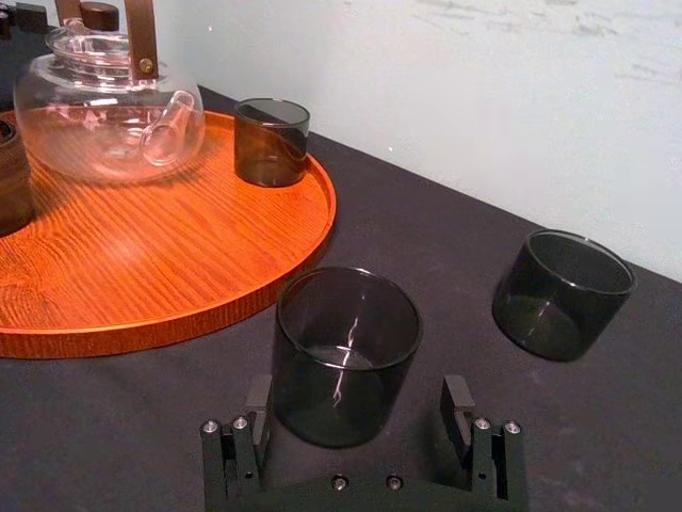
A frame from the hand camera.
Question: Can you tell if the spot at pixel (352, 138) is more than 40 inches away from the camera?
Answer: no

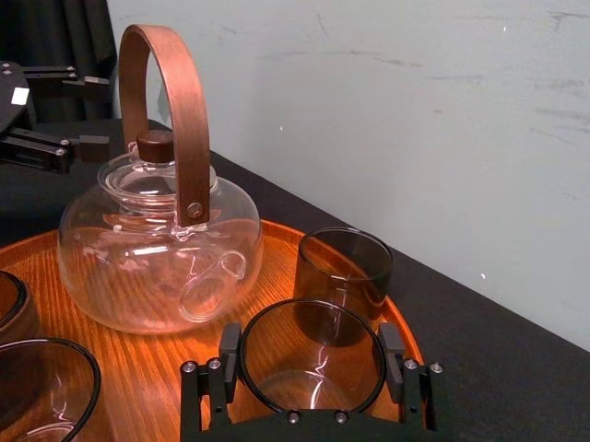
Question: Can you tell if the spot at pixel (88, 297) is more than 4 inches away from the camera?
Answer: yes

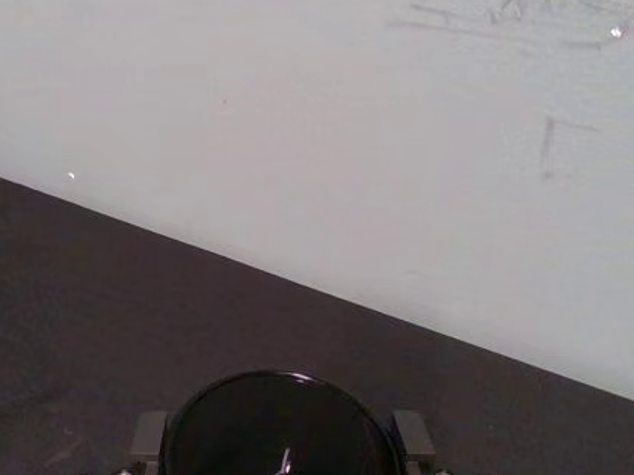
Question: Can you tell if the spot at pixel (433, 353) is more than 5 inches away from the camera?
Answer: yes

